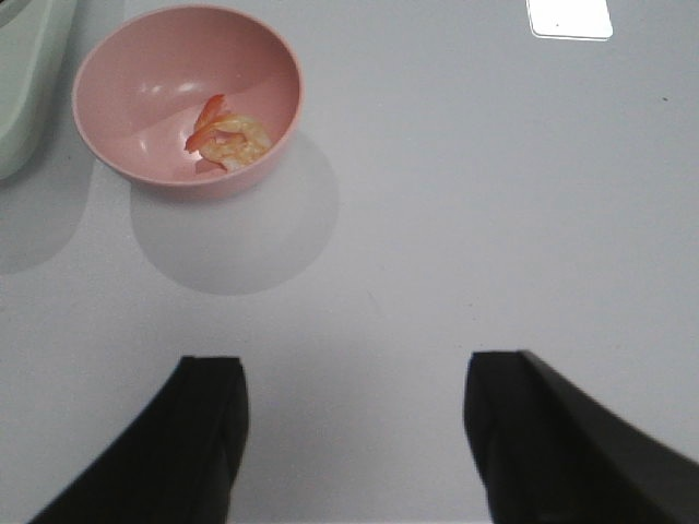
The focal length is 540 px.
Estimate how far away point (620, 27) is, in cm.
44.1
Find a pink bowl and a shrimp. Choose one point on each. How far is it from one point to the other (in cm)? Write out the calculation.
Pink bowl: pixel (144, 84), depth: about 35.3 cm
Shrimp: pixel (229, 139), depth: about 35.3 cm
Difference in the image plane: about 6.6 cm
Depth difference = 35.3 - 35.3 = 0.0 cm
Straight-line distance = sqrt(difference in the image plane^2 + depth difference^2) = sqrt(6.6^2 + 0.0^2) = 6.6 cm
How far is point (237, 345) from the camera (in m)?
0.320
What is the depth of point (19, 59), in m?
0.320
